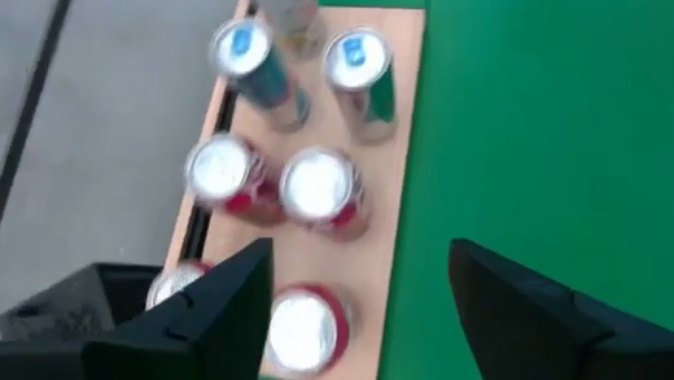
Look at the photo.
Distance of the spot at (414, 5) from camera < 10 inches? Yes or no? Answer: No
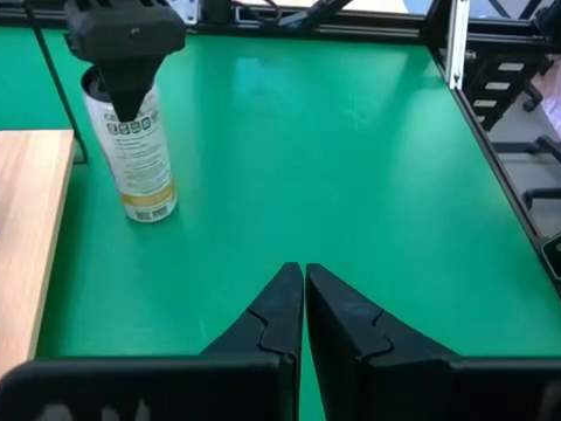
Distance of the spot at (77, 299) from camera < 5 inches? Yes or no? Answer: No
